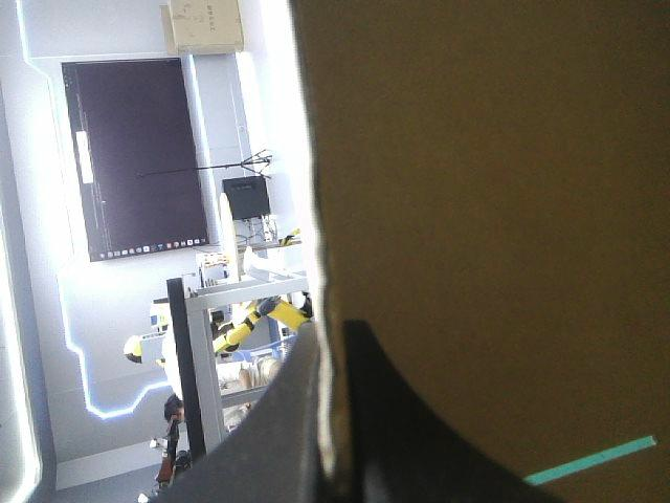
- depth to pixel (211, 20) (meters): 6.36
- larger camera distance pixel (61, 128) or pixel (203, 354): pixel (61, 128)
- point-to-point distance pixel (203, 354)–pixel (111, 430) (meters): 4.38
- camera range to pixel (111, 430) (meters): 5.57
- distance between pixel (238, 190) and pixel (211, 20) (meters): 2.16
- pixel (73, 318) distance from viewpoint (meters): 5.49
